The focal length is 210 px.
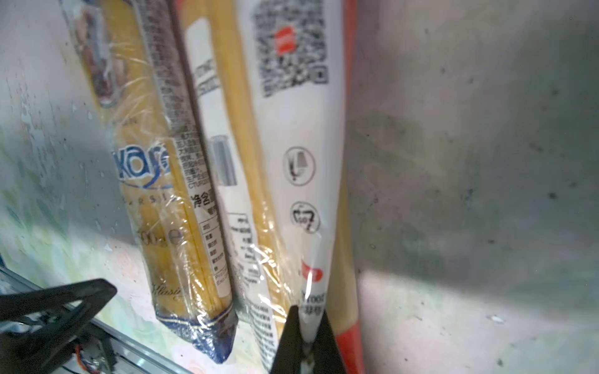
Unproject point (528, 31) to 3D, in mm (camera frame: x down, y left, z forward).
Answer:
(-51, -76, 70)

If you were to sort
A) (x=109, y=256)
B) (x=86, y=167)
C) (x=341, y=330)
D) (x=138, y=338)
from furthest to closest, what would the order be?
(x=138, y=338), (x=109, y=256), (x=86, y=167), (x=341, y=330)

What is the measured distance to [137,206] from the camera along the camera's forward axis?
0.391 feet

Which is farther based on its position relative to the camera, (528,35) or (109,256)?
(109,256)

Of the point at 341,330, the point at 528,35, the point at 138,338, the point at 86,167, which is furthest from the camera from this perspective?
the point at 138,338

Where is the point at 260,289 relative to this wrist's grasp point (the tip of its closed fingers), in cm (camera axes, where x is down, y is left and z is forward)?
(-0.8, 2.0, 0.3)

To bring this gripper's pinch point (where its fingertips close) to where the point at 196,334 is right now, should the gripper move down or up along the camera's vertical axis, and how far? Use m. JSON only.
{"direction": "down", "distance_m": 0.034}

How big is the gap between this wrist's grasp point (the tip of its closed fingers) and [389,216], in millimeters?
59

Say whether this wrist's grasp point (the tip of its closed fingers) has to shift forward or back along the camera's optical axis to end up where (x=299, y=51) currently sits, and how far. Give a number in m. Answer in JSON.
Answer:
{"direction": "back", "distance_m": 0.033}

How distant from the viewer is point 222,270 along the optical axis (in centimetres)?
13.2

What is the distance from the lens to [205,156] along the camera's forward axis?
11.8cm

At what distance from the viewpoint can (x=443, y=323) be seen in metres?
0.11

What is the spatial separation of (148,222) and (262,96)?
0.10 meters

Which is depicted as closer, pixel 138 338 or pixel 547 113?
pixel 547 113

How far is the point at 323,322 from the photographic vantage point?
0.260 feet

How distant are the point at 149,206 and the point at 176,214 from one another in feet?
0.05

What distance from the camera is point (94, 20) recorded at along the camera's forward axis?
0.10 meters

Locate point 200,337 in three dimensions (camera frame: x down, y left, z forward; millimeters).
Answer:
(85, 64, 133)

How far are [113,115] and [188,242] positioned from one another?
7.1cm

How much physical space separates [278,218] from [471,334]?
10.9cm

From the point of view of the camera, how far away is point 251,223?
92 mm

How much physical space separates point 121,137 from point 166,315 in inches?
4.13

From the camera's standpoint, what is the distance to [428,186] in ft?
0.31

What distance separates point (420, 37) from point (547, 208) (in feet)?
0.26

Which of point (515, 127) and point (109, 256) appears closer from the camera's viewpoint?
point (515, 127)

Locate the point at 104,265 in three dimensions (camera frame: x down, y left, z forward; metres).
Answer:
(0.078, 0.230, 0.244)

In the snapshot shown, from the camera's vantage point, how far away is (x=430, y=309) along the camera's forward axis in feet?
0.35
